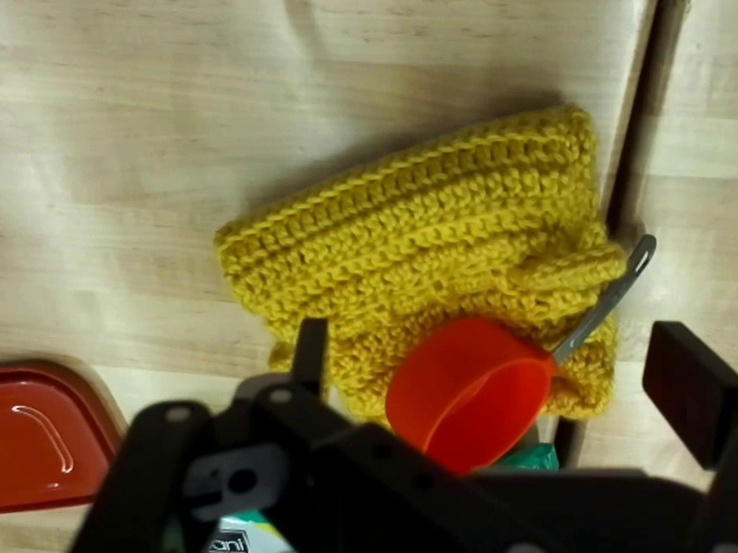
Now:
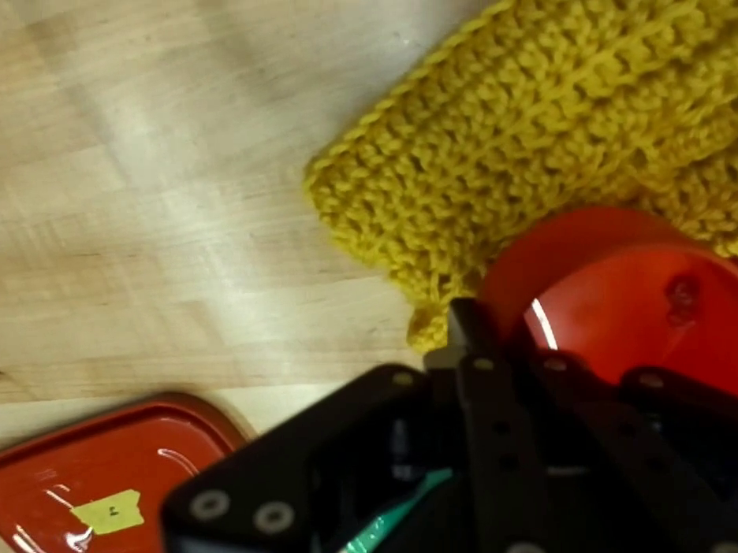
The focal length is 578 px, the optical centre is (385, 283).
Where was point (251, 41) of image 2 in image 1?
[189, 118]
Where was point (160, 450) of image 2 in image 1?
[17, 407]
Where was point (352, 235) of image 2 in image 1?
[247, 293]
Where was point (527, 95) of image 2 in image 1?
[380, 238]
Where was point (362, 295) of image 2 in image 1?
[234, 315]
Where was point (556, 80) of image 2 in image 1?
[398, 234]
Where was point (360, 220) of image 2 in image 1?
[255, 285]
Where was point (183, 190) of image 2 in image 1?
[101, 206]
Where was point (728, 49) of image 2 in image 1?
[490, 245]
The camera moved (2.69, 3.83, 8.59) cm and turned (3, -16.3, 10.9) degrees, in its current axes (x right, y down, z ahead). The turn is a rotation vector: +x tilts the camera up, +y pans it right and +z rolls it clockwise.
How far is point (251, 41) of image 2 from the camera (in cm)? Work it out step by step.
Match in image 1: (189, 118)
Lens distortion: small
Corrected for the turn = (189, 118) rotated by (-3, 16.3, -10.9) degrees = (338, 181)
Disparity in y = 181 - 41 = 140 px
Pixels from centre = 181 - 283 = -102 px
Depth = (focal length * move down - pixels from centre * move ahead) / disparity = (578 * 3.83 - (-102) * 8.59) / 140 = (2213.74 - (-876.18)) / 140 = 3089.92 / 140 = 22.1 cm
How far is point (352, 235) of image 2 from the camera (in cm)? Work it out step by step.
Match in image 1: (247, 293)
Lens distortion: small
Corrected for the turn = (247, 293) rotated by (-3, 16.3, -10.9) degrees = (420, 333)
Disparity in y = 333 - 235 = 98 px
Pixels from centre = 333 - 283 = 50 px
Depth = (focal length * move down - pixels from centre * move ahead) / disparity = (578 * 3.83 - 50 * 8.59) / 98 = (2213.74 - 429.5) / 98 = 1784.24 / 98 = 18.2 cm
